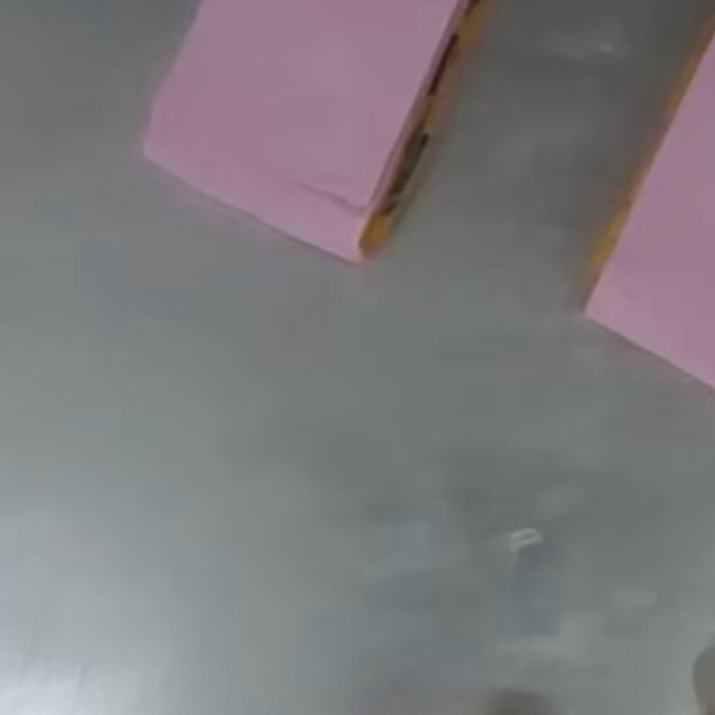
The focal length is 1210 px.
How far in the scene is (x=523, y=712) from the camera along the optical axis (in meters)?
0.285

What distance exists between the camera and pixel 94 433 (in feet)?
0.941

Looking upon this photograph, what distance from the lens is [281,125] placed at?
0.933 ft

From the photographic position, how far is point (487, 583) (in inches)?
11.29

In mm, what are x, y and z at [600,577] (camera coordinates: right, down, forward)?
(58, 53, 284)

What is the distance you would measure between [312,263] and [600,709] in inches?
5.05

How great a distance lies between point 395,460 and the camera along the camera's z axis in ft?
0.967

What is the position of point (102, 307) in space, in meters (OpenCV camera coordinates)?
(-0.059, -0.011, 0.287)

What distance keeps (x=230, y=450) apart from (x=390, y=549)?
46mm

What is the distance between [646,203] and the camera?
0.277m

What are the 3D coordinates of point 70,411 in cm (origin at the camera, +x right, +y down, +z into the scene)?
(-6.7, 1.3, 28.7)

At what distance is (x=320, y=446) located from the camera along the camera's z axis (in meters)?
0.295

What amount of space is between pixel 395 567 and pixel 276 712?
1.78 inches

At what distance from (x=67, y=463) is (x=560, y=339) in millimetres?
121

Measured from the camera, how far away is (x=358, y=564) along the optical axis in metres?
0.292

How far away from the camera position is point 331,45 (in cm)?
28.2

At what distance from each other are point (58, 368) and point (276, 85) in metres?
0.082

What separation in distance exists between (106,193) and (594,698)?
167 millimetres
